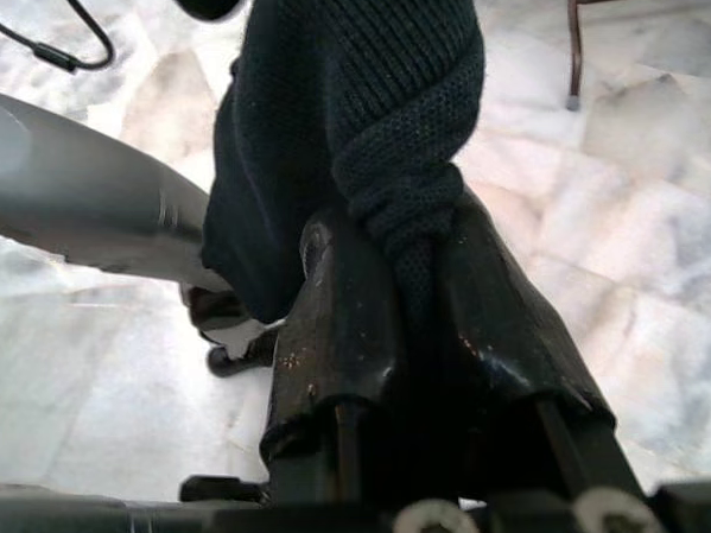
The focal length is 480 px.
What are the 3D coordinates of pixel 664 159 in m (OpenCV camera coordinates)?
(0.654, -0.227, 1.011)

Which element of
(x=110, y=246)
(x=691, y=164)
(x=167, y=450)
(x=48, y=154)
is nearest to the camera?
(x=48, y=154)

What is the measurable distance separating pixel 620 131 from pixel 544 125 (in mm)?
163

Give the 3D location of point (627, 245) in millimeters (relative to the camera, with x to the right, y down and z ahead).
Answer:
(531, -42, 937)

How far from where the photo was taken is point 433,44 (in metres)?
0.06

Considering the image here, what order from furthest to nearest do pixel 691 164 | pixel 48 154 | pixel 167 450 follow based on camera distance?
pixel 691 164 → pixel 167 450 → pixel 48 154

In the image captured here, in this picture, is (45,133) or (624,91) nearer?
(45,133)

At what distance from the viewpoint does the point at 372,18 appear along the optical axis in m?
0.06

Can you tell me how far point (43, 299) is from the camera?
3.023ft

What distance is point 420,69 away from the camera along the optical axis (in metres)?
0.06

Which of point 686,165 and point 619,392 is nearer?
point 619,392

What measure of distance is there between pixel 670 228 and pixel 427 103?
1077 mm

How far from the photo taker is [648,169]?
100.3 centimetres

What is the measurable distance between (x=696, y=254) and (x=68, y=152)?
1.05 meters

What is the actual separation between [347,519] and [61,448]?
951 millimetres

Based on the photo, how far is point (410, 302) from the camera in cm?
6.2

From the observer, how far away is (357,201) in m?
0.07

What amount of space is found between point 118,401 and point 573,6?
1.20 m

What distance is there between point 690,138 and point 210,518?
126.0cm

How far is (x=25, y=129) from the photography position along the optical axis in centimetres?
25.2

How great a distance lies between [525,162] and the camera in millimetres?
1022

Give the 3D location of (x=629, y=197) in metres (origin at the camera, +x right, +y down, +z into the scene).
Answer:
(0.561, -0.141, 0.978)

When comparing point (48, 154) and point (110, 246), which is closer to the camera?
point (48, 154)
